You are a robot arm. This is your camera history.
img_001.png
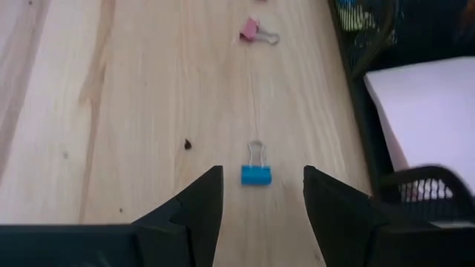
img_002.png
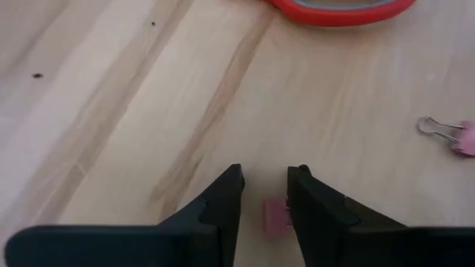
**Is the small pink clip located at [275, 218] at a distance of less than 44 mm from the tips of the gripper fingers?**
yes

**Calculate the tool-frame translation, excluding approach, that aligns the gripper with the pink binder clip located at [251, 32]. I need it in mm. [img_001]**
2 mm left, 64 mm up

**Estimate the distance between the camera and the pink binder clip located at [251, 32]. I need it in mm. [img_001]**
around 162 mm

